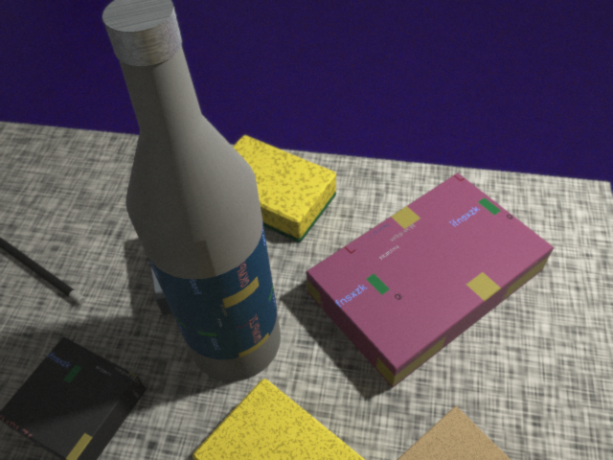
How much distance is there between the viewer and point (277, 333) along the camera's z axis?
1.516 feet

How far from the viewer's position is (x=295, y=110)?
205.8cm

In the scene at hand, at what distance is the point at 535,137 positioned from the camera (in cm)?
192.8

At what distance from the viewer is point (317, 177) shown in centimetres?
54.8

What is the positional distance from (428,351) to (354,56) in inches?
76.62

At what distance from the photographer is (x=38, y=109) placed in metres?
2.119

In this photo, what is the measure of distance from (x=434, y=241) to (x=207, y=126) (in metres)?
0.259

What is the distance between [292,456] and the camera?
39.5cm

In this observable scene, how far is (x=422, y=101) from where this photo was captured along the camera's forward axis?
2062 millimetres

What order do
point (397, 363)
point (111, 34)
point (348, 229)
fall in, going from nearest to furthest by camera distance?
point (111, 34) < point (397, 363) < point (348, 229)

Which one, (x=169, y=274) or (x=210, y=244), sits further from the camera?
(x=169, y=274)

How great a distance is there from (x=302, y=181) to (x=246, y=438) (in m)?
0.240

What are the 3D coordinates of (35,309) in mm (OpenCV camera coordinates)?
(-238, 69, 511)

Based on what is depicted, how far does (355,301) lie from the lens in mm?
461

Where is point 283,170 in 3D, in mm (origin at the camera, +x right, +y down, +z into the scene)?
(-22, -57, 556)

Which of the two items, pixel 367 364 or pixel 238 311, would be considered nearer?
pixel 238 311

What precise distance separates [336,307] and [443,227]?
12.0cm
